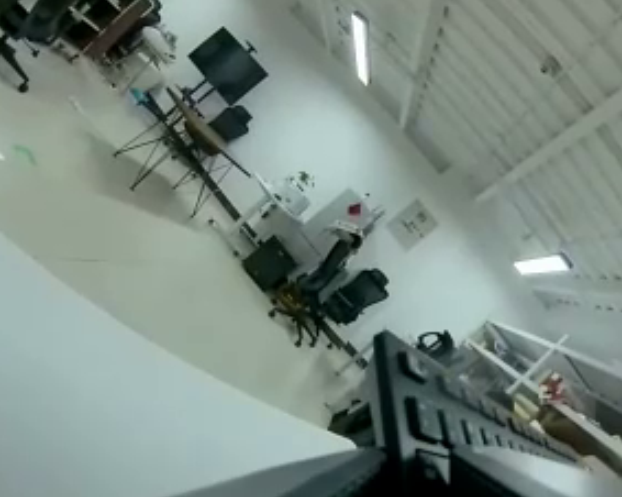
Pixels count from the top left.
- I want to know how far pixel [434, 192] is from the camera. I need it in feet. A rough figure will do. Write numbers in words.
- fourteen feet
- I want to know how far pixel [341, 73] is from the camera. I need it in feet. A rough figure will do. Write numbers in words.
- sixteen feet
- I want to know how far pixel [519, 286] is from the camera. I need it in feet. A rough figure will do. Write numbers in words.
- thirteen feet
